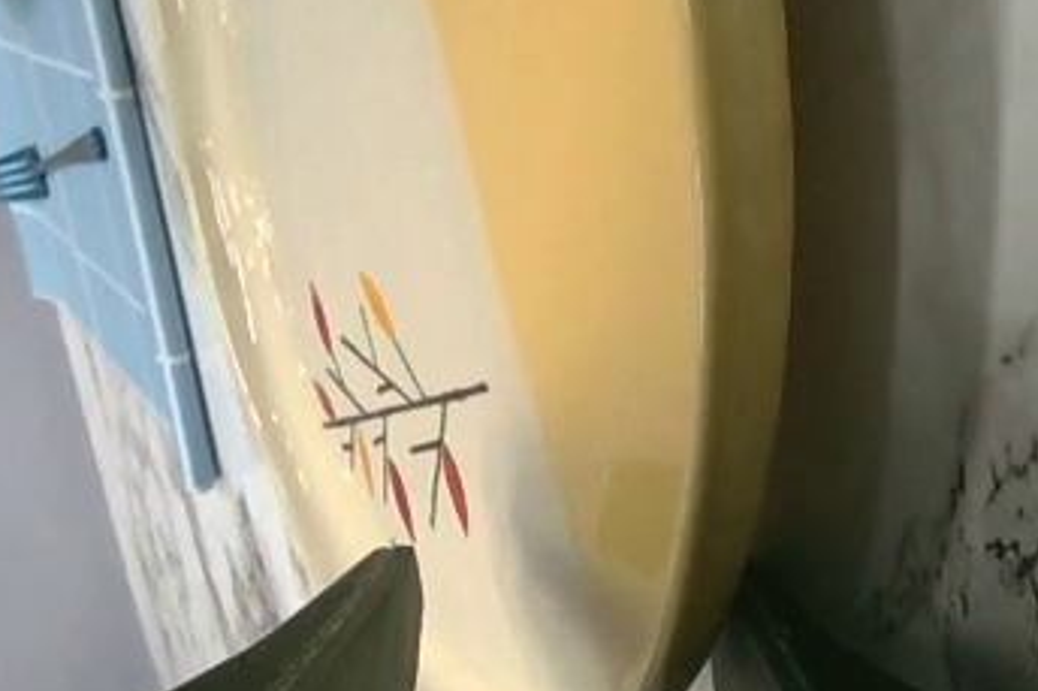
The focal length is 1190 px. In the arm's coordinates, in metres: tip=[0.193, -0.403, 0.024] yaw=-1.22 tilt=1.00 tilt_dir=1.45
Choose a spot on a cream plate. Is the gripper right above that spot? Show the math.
Cream plate: at (469, 52)
Going straight down, the gripper lands at: (625, 557)
Gap right in the picture ~ -0.043 m
Gap up in the picture ~ 0.057 m
Picture right, in the arm's axes = (cos(yaw), sin(yaw)) = (cos(-1.22), sin(-1.22)) = (0.344, -0.939)
Picture up, in the arm's axes = (-sin(yaw), cos(yaw)) = (0.939, 0.344)
Move = gap right * picture right + gap up * picture up = -0.043 * (0.344, -0.939) + 0.057 * (0.939, 0.344) = (0.039, 0.060) m
New position = tip + move = (0.193, -0.403) + (0.039, 0.060) = (0.232, -0.343) m
Distance to move = sqrt(0.039**2 + 0.060**2) = 0.072 m
Lined up (within 0.02 m)? 0.072 >= 0.02, so no
